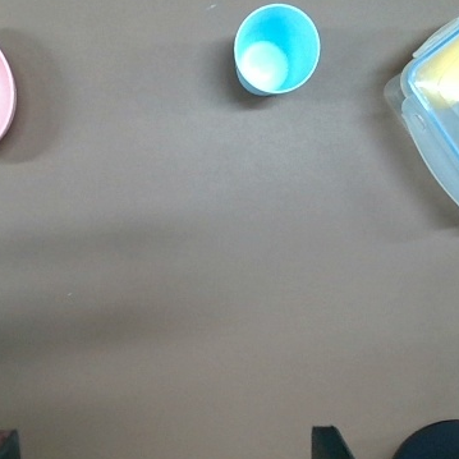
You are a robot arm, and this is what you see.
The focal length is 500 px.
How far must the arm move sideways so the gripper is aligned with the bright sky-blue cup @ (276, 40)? right 3.6in
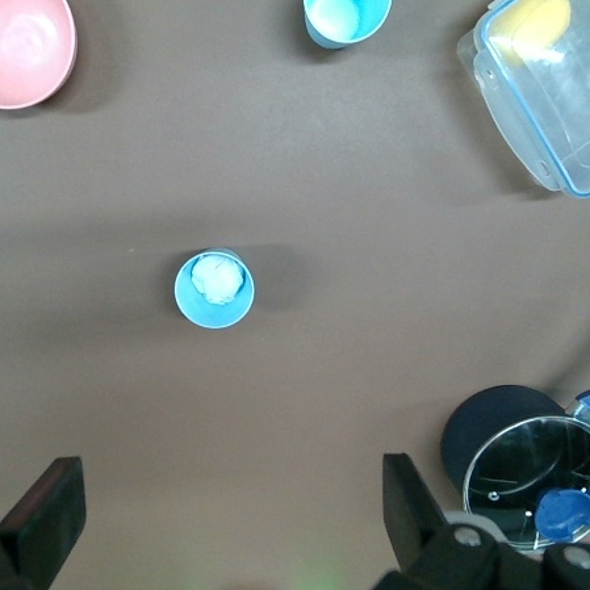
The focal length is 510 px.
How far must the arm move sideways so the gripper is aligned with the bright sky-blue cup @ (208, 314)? left 2.0in
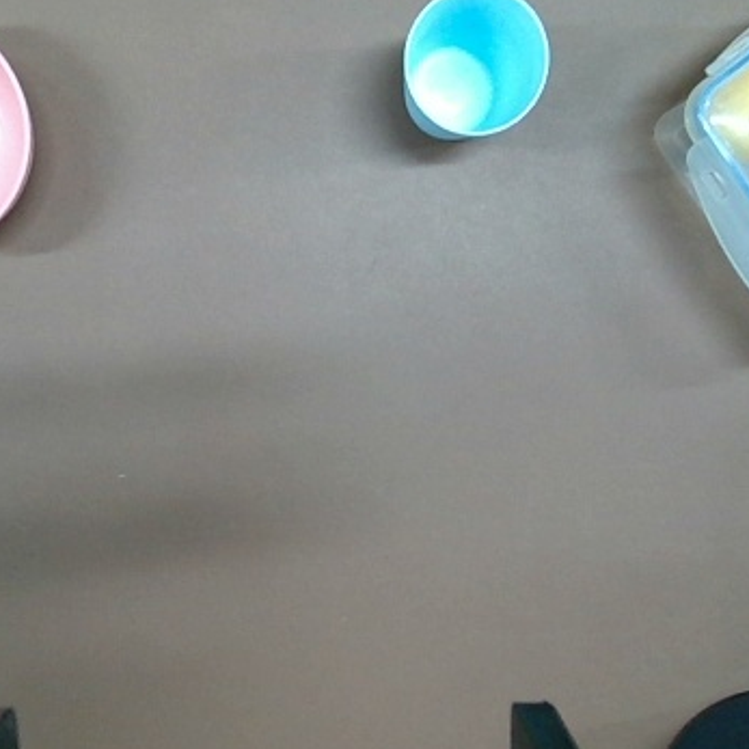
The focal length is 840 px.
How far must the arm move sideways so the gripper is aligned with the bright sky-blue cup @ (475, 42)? right 4.1in
